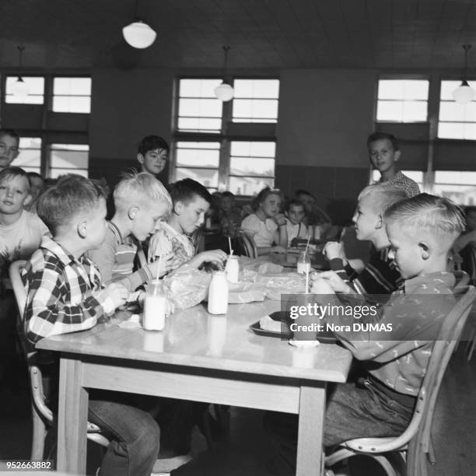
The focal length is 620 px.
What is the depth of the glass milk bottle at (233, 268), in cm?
258.0
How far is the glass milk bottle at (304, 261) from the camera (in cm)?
305.3
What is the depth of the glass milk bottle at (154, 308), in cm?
166.7
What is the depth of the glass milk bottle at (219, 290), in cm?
199.9
